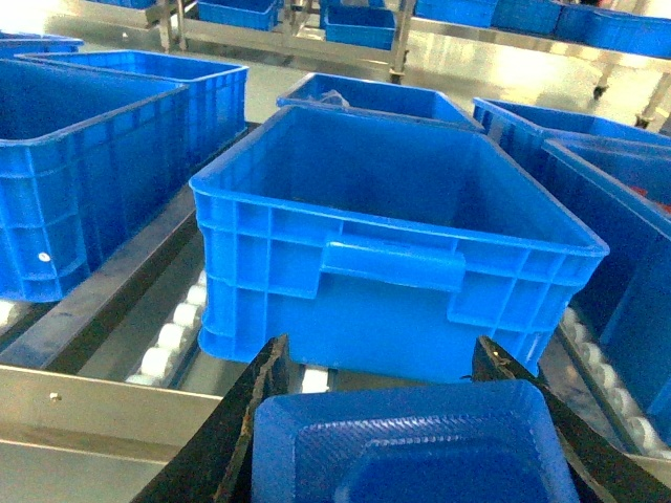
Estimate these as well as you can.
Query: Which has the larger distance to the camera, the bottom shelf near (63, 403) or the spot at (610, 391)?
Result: spot at (610, 391)
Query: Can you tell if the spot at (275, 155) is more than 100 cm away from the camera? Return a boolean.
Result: false
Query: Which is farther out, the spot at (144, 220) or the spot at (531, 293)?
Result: spot at (144, 220)
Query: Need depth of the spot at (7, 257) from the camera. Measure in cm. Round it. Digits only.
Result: 39
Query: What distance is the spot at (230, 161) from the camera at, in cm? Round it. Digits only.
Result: 37
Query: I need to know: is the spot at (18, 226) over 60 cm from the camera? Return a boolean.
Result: false
